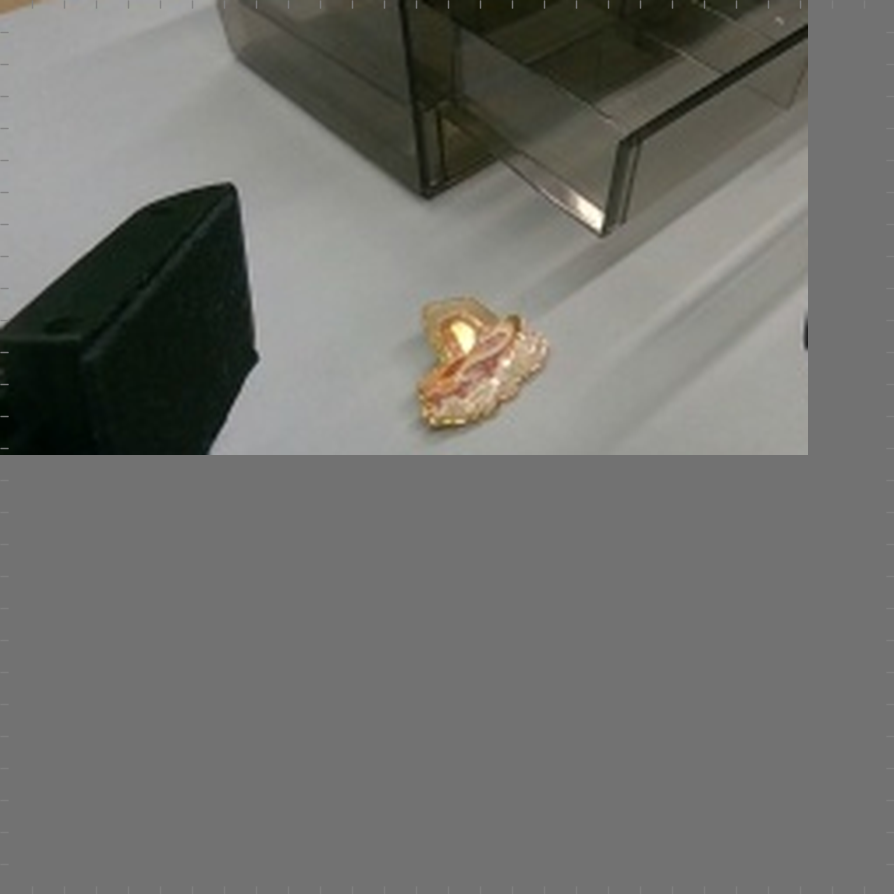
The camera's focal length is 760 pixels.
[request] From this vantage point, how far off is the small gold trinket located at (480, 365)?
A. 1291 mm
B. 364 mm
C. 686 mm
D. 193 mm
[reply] D.
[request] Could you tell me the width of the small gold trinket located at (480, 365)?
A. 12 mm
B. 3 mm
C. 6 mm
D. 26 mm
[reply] D.
